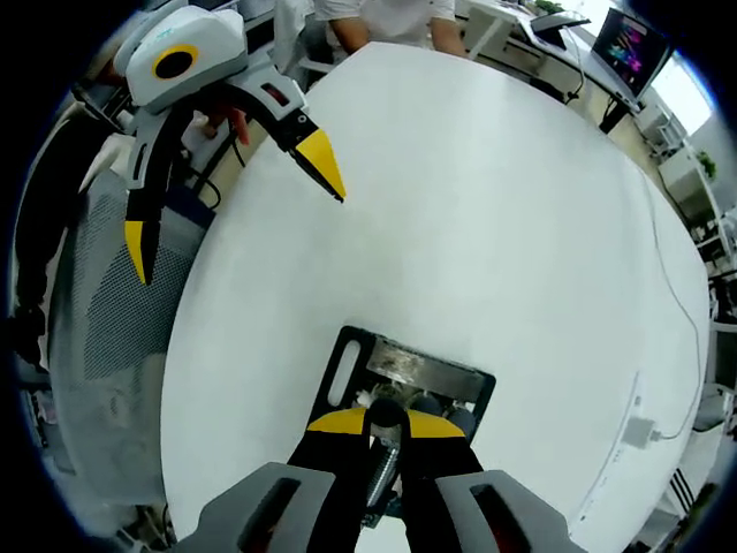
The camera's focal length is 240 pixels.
The spot at (343,116) vs the vise near (386,467): is the first one farther from the camera? (yes/no)
Answer: Yes.
Distance of the small dark rubber stopper near (386,413) from the lens (metres)? Tell me briefly.
Answer: 0.116 m, roughly.
How far from the small dark rubber stopper near (386,413) is the vise near (386,467) (metres)? Tell me briefly.
Answer: I'd say 0.064 m.
checking depth order, the spot at (327,149) or the spot at (334,373) nearer the camera? Tell me briefly.
Answer: The closer one is the spot at (327,149).
Does the gap between the lens and the spot at (242,264) exceed 0.1 m? (yes/no)
Answer: Yes.
distance camera the spot at (419,318)
In metres, please. Tell me briefly.
Answer: Depth: 0.195 m.
camera to the spot at (280,250) distance pls
In metres, please. Tell me briefly.
Answer: About 0.205 m from the camera.
